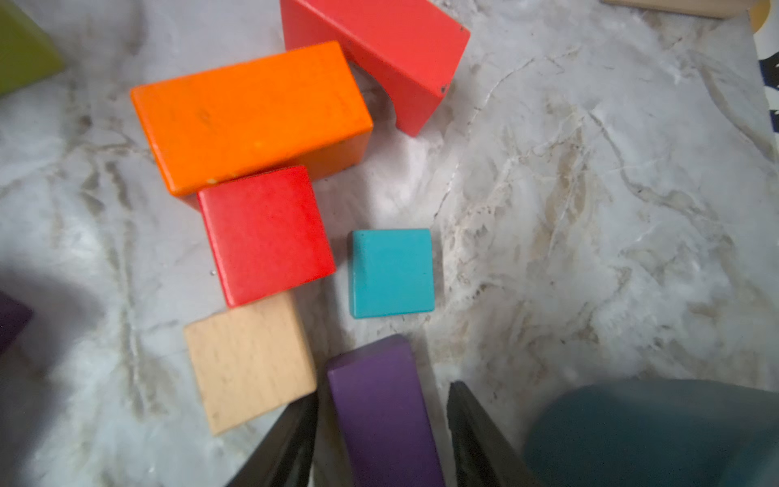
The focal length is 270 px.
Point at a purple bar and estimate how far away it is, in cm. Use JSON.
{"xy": [371, 376], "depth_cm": 9.2}
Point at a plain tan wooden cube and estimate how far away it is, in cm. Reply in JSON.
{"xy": [250, 354], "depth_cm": 7.8}
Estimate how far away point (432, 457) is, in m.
0.095
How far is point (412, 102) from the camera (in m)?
0.100
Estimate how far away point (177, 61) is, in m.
0.100
